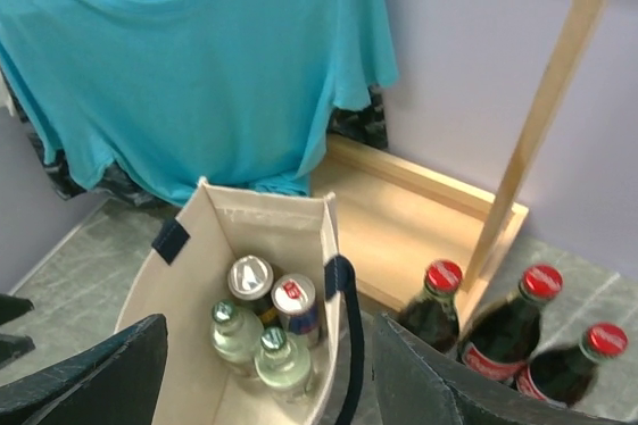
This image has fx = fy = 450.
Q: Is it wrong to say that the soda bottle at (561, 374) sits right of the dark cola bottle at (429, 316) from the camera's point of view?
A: no
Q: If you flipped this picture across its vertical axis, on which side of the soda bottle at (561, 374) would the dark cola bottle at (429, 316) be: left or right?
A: right
